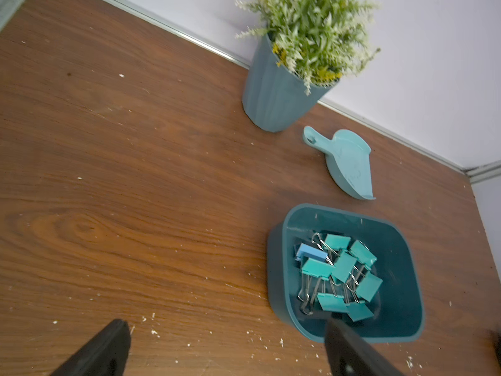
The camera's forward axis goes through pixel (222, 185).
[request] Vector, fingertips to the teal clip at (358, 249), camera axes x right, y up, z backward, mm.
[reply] [242, -34, -284]
